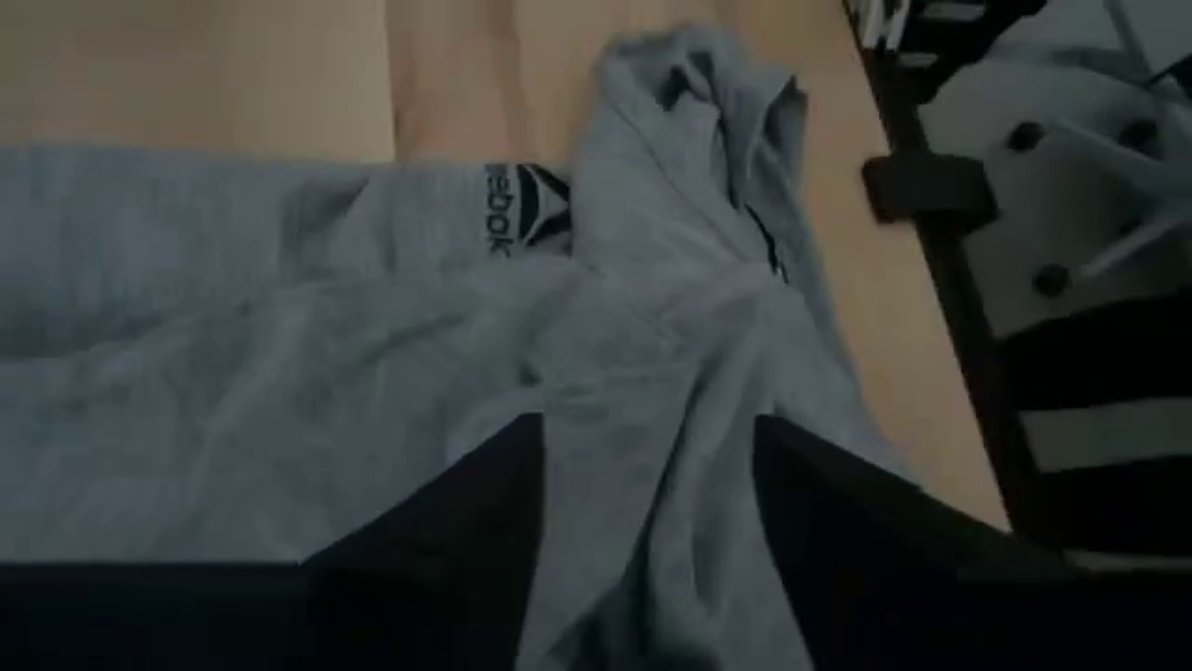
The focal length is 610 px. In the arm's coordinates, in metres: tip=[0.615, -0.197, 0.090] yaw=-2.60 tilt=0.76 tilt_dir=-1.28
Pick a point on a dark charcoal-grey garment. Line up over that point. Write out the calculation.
Dark charcoal-grey garment: pixel (287, 325)
Where the gripper would land: (604, 482)
Gap right in the picture ≈ -0.082 m
Gap up in the picture ≈ 0.041 m
Picture right, in the arm's axes = (cos(yaw), sin(yaw)) = (cos(-2.60), sin(-2.60)) = (-0.857, -0.516)
Picture up, in the arm's axes = (-sin(yaw), cos(yaw)) = (0.516, -0.857)
Move = gap right * picture right + gap up * picture up = -0.082 * (-0.857, -0.516) + 0.041 * (0.516, -0.857) = (0.091, 0.007) m
New position = tip + move = (0.615, -0.197) + (0.091, 0.007) = (0.706, -0.190) m
Distance to move = sqrt(0.091^2 + 0.007^2) = 0.091 m
Already lined up (within 0.02 m)? 0.091 >= 0.02, so no
